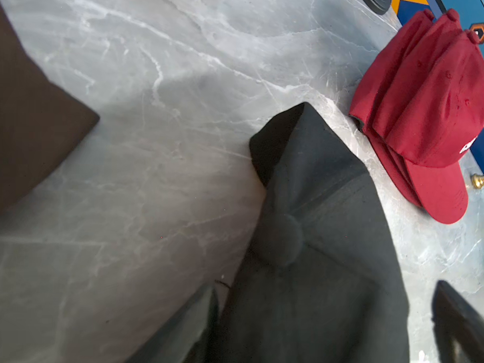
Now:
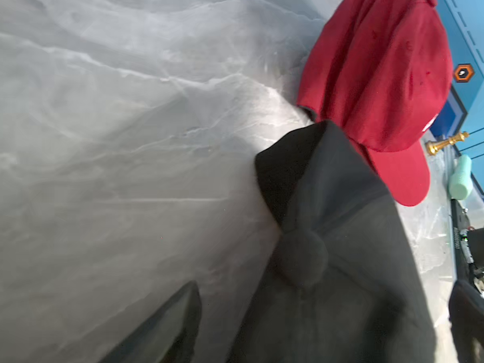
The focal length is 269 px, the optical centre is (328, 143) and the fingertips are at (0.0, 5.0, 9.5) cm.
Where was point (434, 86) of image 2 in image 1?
[472, 112]
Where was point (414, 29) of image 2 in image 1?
[455, 60]
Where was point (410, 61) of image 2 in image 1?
[448, 87]
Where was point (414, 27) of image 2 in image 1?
[455, 59]
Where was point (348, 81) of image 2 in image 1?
[393, 100]
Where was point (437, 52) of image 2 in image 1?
[476, 83]
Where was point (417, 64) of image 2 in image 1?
[455, 90]
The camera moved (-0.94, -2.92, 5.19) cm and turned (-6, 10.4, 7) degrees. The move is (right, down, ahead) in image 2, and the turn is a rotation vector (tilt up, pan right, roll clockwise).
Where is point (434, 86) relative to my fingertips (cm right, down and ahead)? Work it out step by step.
In image 1: (472, 112)
Lens distortion: small
Without the rotation = (472, 112) rotated by (6, -10.4, -7) degrees = (410, 73)
Shift in x = 410 − 434 = -24 px
Pixels from centre = 410 − 328 = 82 px
Depth = (focal length × move right − pixels from centre × move ahead) ÷ shift = (269 × (-0.94) − 82 × 5.19) ÷ (-24) = (-252.86 − 425.58) ÷ (-24) = -678.44 ÷ (-24) = 28.3 cm
Right of the camera ≈ 11.2 cm
Down from the camera ≈ -5.6 cm
Offset = (right, down, depth) − fingertips = (11.2, -5.6, 28.3) − (0.0, 5.0, 9.5) = (11.2, -10.6, 18.8) cm
Between the fingers? no
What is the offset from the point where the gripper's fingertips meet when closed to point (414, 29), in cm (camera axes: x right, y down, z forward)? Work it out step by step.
In image 1: (455, 60)
Lens distortion: small
Without the rotation = (455, 60) rotated by (6, -10.4, -7) degrees = (391, 23)
Shift in x = 391 − 414 = -23 px
Pixels from centre = 391 − 328 = 63 px
Depth = (focal length × move right − pixels from centre × move ahead) ÷ shift = (269 × (-0.94) − 63 × 5.19) ÷ (-23) = (-252.86 − 326.97) ÷ (-23) = -579.83 ÷ (-23) = 25.2 cm
Right of the camera ≈ 8.1 cm
Down from the camera ≈ -10.1 cm
Offset = (right, down, depth) − fingertips = (8.1, -10.1, 25.2) − (0.0, 5.0, 9.5) = (8.1, -15.1, 15.7) cm
Between the fingers? no
